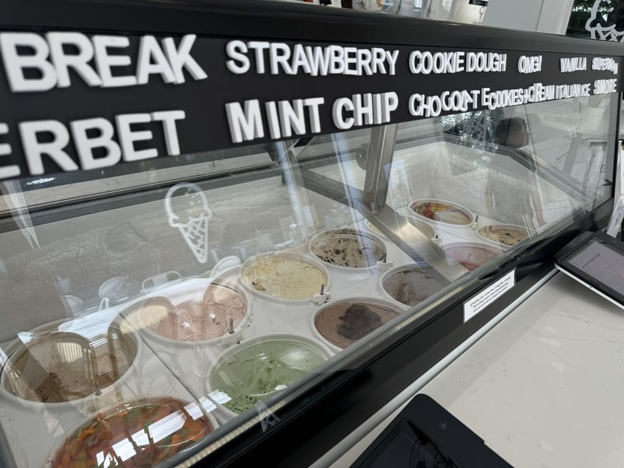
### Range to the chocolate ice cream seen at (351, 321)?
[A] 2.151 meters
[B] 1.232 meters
B

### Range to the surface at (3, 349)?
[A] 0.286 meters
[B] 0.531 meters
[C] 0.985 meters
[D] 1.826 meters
C

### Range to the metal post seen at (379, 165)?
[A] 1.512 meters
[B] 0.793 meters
A

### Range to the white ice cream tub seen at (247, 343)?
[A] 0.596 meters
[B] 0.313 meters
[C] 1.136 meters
C

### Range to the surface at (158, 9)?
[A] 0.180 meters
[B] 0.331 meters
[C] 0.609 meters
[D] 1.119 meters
C

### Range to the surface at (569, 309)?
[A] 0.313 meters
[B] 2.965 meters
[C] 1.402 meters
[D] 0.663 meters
C

